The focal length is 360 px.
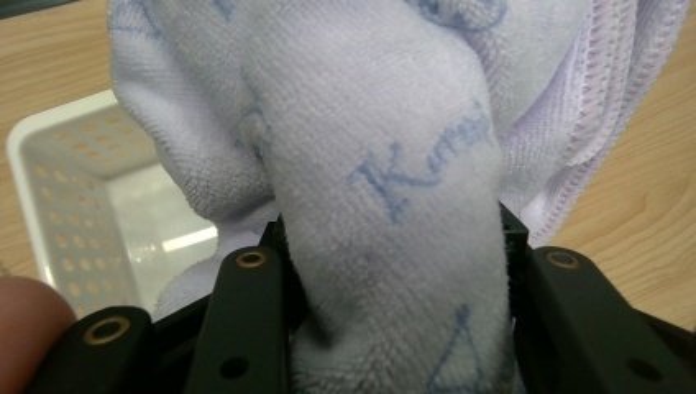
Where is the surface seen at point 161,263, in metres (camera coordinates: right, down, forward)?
(-0.144, 0.051, 0.275)

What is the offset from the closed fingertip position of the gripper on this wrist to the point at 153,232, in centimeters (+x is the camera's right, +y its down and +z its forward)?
(-16.2, 2.0, 16.5)

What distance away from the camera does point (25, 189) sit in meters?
0.199

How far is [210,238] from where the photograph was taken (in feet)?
0.924

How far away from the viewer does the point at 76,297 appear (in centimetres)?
20.4

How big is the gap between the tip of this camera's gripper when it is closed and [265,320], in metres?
0.062

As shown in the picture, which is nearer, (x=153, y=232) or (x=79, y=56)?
(x=153, y=232)

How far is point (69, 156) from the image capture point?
0.239 metres

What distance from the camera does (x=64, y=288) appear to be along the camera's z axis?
198mm

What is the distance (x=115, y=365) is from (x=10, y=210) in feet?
1.032

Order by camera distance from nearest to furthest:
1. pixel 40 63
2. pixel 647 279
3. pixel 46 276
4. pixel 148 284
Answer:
pixel 46 276 → pixel 148 284 → pixel 40 63 → pixel 647 279

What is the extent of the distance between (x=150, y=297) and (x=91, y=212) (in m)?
0.075

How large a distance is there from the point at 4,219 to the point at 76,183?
84 mm

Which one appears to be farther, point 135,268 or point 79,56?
point 79,56

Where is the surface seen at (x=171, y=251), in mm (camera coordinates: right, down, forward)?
(-138, 43, 277)

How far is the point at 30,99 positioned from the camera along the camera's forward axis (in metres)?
0.288

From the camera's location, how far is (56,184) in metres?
0.223

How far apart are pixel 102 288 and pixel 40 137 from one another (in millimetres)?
100

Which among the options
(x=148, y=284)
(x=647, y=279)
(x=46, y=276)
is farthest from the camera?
(x=647, y=279)

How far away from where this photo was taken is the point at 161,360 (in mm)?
66

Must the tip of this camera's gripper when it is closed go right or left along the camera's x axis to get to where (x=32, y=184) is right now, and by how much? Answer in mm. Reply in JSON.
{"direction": "left", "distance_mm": 191}

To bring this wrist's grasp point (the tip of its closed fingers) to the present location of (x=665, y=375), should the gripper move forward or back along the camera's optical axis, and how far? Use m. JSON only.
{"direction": "back", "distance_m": 0.067}

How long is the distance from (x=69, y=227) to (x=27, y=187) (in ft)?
0.109

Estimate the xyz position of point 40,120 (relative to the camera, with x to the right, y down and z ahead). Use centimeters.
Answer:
(-18.0, -4.5, 20.6)

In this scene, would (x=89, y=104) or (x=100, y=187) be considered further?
(x=100, y=187)

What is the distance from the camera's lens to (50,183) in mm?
218

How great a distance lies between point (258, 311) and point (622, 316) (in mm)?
59
